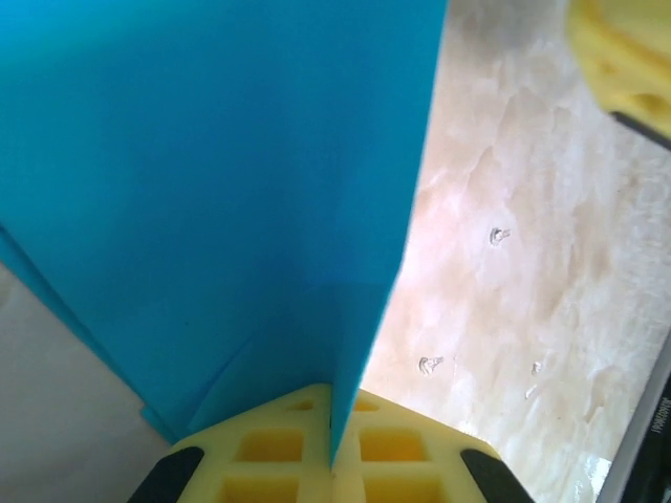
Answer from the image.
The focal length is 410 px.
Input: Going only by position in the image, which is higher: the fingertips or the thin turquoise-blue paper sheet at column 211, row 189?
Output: The thin turquoise-blue paper sheet at column 211, row 189.
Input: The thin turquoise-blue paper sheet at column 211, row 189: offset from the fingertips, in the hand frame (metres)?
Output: 0.022 m left, then 0.050 m up, then 0.003 m forward.
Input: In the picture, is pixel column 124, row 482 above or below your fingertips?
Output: Below.
